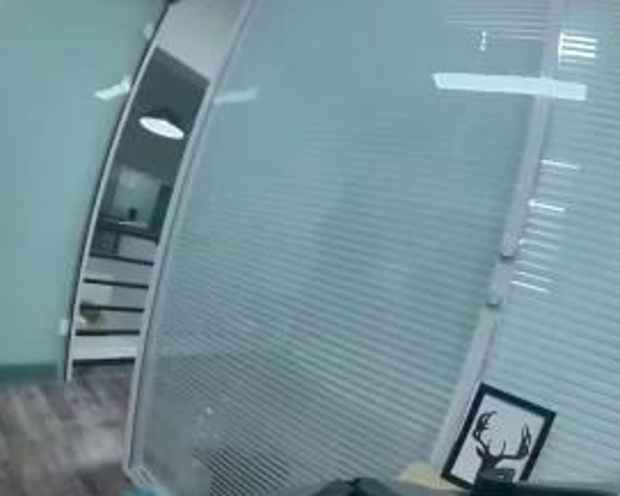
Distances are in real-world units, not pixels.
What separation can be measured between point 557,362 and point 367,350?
403 mm

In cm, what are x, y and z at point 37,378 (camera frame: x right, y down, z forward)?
(-164.3, 70.2, 171.9)

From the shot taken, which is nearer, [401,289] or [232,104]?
[401,289]

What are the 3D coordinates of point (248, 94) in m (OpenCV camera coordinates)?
(-0.215, -0.526, 1.170)

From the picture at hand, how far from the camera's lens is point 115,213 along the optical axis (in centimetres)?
218.0

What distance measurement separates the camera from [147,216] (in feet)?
7.764

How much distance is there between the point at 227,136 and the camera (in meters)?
1.183

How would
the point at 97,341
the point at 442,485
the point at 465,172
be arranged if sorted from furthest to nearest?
the point at 97,341
the point at 465,172
the point at 442,485

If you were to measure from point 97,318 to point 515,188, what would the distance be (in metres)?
2.619

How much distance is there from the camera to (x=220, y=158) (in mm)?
1178

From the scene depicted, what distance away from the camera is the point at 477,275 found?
2.115 ft

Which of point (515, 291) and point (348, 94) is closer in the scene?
point (515, 291)

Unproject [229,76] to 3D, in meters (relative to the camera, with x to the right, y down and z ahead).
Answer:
(-0.304, -0.642, 1.260)

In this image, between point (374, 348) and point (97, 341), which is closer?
point (374, 348)

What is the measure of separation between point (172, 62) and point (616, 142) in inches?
98.82

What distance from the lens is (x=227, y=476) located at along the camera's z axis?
3.046ft

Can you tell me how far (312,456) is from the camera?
77.3 cm

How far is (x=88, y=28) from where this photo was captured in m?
1.631

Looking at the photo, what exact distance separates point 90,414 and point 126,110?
1703 mm

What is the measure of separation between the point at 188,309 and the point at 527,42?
1228 mm

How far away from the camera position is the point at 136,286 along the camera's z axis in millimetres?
2496

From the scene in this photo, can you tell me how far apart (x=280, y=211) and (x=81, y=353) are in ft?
6.565

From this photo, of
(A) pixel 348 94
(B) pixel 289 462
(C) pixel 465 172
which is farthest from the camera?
(A) pixel 348 94
